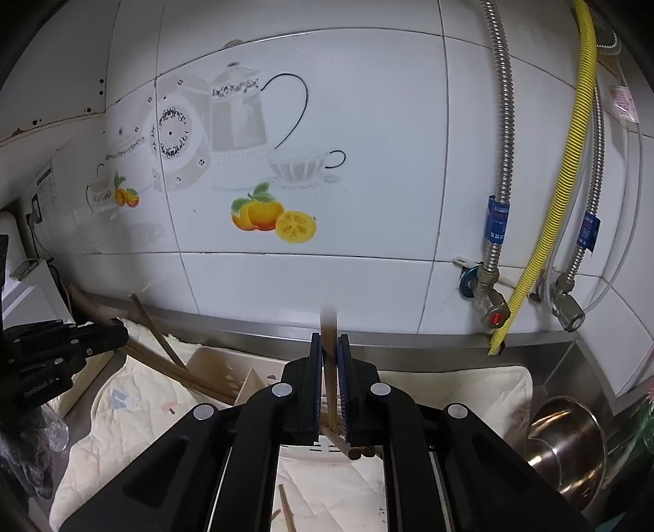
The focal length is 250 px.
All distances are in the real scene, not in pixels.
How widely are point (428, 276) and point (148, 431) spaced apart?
47.2 cm

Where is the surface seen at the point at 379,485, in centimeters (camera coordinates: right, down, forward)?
(6.6, 26.0, 23.2)

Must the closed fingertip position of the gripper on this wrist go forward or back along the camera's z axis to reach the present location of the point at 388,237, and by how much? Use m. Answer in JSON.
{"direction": "forward", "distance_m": 0.130}

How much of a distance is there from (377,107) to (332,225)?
0.131 metres

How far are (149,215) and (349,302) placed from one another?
304mm

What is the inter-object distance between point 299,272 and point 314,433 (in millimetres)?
244

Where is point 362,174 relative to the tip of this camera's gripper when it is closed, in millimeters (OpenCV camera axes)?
(34, -138, 100)

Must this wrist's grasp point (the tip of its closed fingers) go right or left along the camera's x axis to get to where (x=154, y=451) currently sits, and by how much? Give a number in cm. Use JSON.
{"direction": "left", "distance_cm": 4.6}

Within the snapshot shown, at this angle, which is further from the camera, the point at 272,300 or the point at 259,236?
the point at 272,300

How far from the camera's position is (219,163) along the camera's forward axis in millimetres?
240

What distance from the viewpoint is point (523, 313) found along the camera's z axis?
27.7cm

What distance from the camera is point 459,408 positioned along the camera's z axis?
0.202 ft

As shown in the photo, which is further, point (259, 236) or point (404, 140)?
point (259, 236)

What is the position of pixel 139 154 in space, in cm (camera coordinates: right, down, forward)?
(-25.1, -16.7, 23.9)

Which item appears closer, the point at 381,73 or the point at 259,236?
the point at 381,73

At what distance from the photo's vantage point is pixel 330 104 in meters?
0.196

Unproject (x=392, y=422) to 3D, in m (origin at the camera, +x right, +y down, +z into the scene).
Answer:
(0.018, 0.040, 0.060)

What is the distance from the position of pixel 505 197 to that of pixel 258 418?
0.798 ft

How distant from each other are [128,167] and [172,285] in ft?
0.650

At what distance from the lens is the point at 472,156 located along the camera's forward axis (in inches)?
7.78

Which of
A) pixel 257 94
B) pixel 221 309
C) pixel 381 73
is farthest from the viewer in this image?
pixel 221 309

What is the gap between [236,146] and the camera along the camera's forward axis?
22.8 cm

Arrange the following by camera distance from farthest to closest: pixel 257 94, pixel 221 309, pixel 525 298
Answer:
1. pixel 221 309
2. pixel 525 298
3. pixel 257 94

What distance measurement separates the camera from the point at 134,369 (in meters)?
0.363

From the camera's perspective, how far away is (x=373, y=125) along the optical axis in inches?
7.96

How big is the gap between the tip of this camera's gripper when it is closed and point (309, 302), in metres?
0.192

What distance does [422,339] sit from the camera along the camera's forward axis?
313mm
